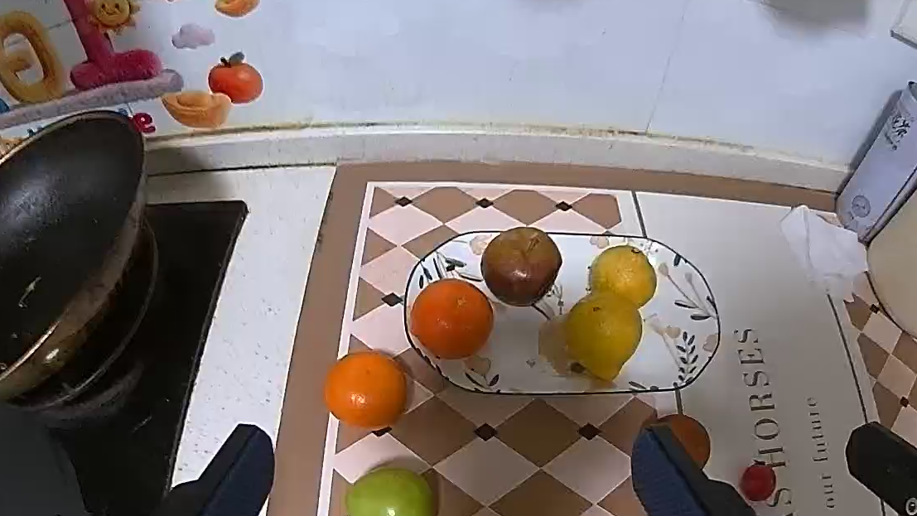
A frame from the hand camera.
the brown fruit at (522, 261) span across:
66 millimeters
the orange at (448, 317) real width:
62 millimeters
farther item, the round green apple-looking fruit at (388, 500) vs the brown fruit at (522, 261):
The brown fruit
